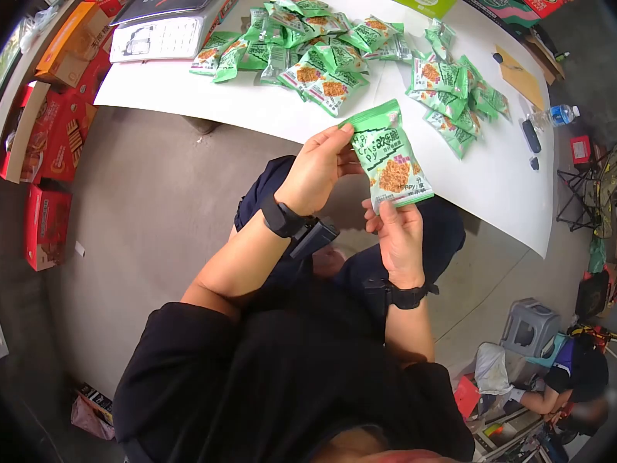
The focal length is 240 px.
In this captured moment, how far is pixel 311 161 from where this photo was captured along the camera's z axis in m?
0.261

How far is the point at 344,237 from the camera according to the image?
2.840 ft

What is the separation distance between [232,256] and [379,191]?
20.4cm

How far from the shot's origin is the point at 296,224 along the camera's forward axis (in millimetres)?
291

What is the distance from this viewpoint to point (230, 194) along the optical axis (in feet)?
2.807

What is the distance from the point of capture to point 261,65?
423mm

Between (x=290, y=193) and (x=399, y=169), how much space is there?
134 millimetres

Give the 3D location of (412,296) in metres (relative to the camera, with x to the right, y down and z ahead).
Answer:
(0.151, 0.095, 0.313)

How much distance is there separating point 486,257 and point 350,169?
3.557ft

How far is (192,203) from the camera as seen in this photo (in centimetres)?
85.1

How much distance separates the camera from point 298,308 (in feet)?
1.227

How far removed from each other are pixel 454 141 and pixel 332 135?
345 millimetres

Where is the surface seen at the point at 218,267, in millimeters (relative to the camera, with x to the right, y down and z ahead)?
(-121, 48, 298)

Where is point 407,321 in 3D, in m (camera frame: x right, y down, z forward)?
(0.150, 0.140, 0.324)

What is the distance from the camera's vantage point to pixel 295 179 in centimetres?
27.4

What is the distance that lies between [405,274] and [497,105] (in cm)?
57.0

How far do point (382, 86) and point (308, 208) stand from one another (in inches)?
14.22

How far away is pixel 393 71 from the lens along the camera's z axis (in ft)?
1.416
